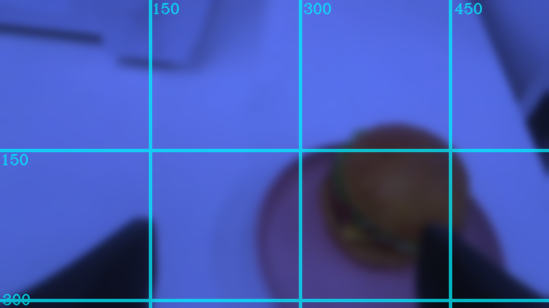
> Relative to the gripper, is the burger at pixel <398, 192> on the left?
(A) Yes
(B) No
B
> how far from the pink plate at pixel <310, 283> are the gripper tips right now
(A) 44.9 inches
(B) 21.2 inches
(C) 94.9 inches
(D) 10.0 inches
D
